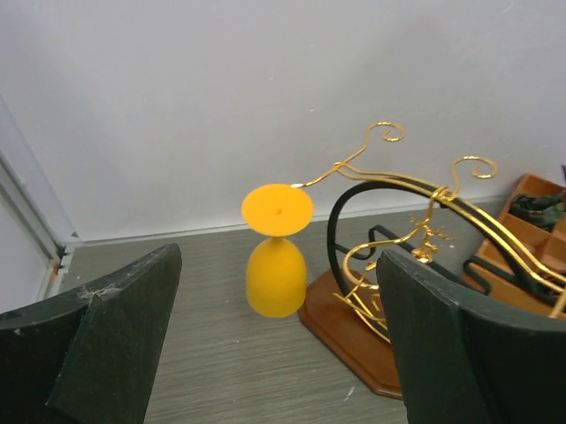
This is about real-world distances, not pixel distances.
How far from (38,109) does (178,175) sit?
0.22 metres

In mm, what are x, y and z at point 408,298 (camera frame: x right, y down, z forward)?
(41, 28, 113)

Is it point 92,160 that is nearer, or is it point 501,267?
point 92,160

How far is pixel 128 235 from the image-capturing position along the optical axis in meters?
0.67

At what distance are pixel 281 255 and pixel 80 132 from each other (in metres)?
0.36

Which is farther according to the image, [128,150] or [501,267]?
[501,267]

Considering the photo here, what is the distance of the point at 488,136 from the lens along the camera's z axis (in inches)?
26.26

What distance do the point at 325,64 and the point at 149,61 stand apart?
9.81 inches

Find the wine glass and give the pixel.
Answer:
[276,268]

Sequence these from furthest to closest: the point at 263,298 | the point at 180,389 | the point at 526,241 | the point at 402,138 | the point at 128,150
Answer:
the point at 526,241 → the point at 402,138 → the point at 128,150 → the point at 180,389 → the point at 263,298

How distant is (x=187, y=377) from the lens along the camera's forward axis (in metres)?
0.48

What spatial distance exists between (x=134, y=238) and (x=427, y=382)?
653 millimetres

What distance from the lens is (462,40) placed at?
523mm

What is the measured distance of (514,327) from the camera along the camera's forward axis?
0.210 feet

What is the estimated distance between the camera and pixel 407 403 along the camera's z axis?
0.11 m

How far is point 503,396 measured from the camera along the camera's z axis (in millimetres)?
67

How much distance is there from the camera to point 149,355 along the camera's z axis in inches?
4.58

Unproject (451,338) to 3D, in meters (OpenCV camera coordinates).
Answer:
(0.042, 0.031, 0.085)
